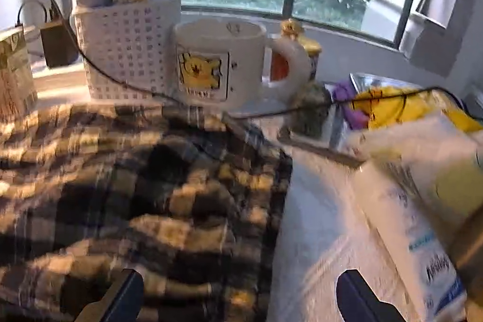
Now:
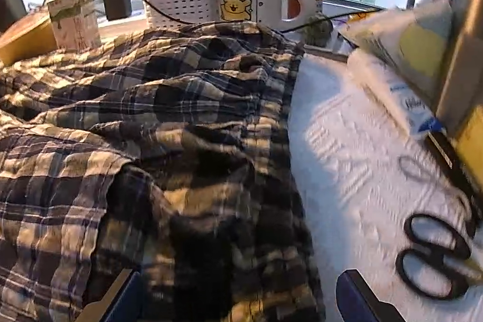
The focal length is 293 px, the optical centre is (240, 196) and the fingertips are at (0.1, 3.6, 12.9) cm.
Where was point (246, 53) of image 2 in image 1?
[203, 171]
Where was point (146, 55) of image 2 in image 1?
[64, 163]
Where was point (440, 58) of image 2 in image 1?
out of view
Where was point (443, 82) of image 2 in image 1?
[479, 231]
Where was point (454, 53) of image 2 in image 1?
out of view
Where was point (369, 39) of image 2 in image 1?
[393, 164]
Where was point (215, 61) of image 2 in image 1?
[159, 183]
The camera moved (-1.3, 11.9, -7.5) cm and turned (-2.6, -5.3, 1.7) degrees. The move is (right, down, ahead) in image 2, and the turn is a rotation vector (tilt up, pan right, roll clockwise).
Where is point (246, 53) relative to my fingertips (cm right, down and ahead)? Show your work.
Same point in image 1: (203, 171)
Lens distortion: too large to triangulate
Depth by eye ≈ 27.2 cm
Right of the camera ≈ 0.6 cm
Down from the camera ≈ -14.5 cm
From the fingertips = (right, down, depth) − fingertips = (0.6, -14.5, 27.2) − (0.1, 3.6, 12.9) = (0.5, -18.1, 14.3) cm
If I closed now, would that point be between the fingertips? no
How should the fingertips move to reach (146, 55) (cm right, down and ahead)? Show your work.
Same point in image 1: (64, 163)
Lens distortion: too large to triangulate
Depth by eye ≈ 27.2 cm
Right of the camera ≈ -9.9 cm
Down from the camera ≈ -14.8 cm
From the fingertips = (right, down, depth) − fingertips = (-9.9, -14.8, 27.2) − (0.1, 3.6, 12.9) = (-10.0, -18.4, 14.3) cm
If I closed now, would that point be between the fingertips? no
